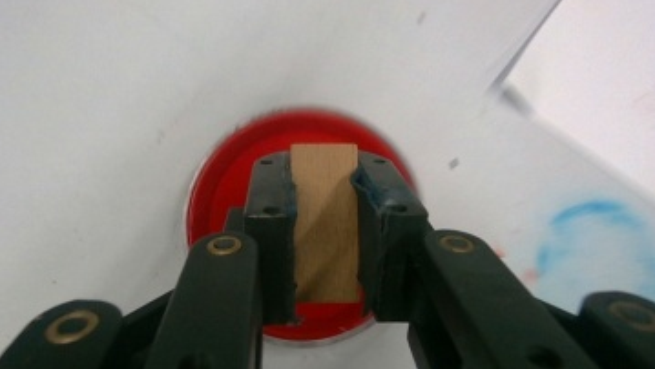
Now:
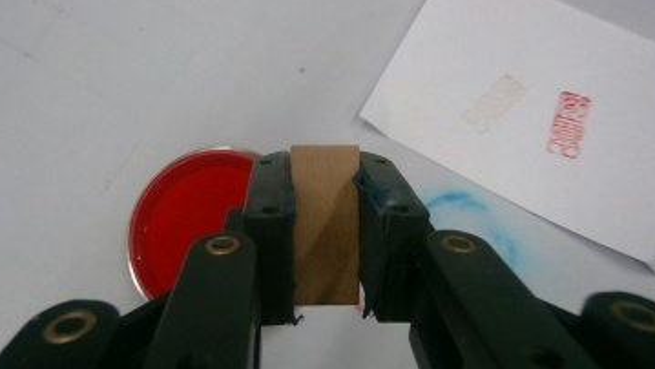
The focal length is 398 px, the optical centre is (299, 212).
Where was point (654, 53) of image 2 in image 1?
out of view
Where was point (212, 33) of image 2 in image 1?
out of view
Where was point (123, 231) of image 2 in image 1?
[176, 199]
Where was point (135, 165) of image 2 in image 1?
[198, 116]
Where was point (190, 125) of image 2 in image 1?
[272, 72]
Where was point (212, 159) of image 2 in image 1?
[304, 122]
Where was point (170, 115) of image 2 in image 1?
[247, 57]
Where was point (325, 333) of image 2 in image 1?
hidden
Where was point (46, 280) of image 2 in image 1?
[76, 249]
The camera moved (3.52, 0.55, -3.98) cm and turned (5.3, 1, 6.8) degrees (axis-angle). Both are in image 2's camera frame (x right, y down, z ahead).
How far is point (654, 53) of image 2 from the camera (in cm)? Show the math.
Match in image 1: out of view, so can't triangulate
Depth by eye ≈ 18.8 cm
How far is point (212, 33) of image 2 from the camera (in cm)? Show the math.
Match in image 1: out of view, so can't triangulate
Depth by eye ≈ 20.5 cm
